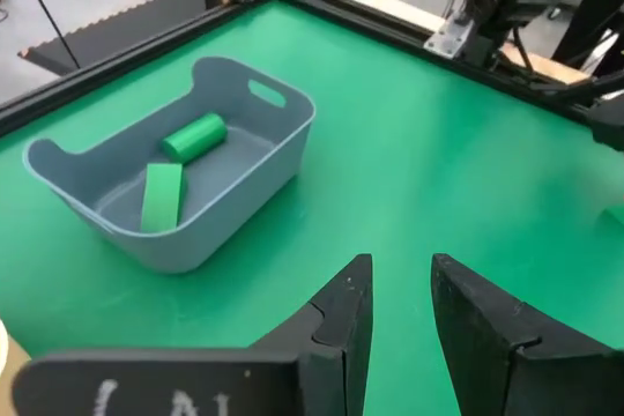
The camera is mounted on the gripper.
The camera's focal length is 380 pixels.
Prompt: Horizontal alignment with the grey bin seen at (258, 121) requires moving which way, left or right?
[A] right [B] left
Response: B

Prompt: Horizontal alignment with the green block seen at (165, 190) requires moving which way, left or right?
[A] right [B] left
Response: B

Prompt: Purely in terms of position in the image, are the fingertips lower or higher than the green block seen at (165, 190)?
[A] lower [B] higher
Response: A

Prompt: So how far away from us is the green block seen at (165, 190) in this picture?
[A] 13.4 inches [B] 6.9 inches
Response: A

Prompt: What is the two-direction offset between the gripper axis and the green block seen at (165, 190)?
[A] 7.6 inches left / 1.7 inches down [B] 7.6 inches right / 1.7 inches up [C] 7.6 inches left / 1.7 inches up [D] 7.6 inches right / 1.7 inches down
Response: A

